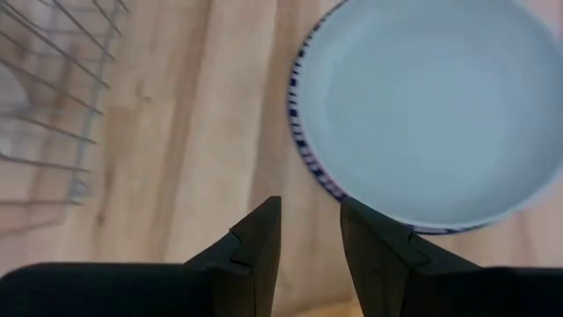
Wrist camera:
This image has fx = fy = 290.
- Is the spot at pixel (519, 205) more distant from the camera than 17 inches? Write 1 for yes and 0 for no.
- 0
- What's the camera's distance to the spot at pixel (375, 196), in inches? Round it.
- That's 9 inches.
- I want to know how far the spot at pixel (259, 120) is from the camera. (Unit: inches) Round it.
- The depth is 11 inches.
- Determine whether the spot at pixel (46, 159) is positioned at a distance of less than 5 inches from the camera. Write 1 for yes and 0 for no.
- 0
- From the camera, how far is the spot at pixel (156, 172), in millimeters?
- Close to 271 millimeters.
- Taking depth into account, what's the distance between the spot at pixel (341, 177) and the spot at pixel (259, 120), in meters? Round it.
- Somewhere around 0.10 meters.
